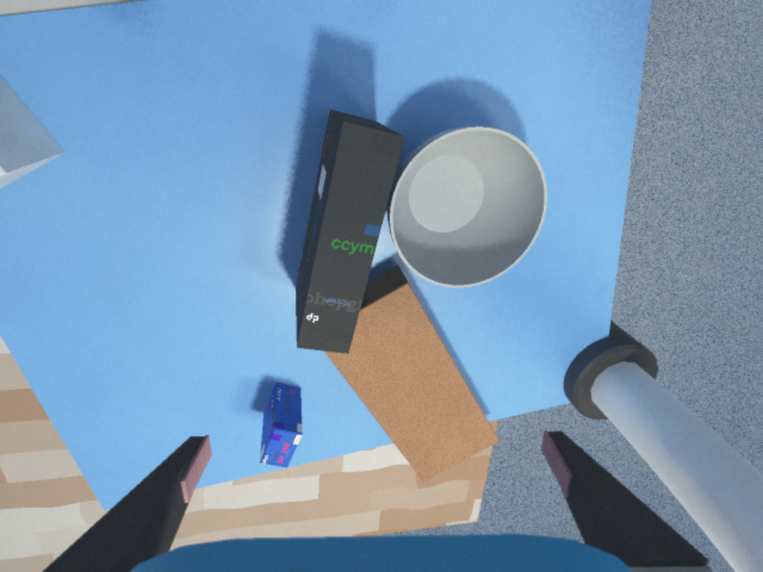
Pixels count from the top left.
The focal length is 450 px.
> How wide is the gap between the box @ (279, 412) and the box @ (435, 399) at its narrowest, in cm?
4.6 centimeters
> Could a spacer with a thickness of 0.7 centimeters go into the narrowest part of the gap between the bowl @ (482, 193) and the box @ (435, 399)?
Yep
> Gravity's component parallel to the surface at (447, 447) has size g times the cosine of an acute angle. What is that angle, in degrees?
90°
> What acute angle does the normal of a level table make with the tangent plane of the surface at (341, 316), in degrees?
90°
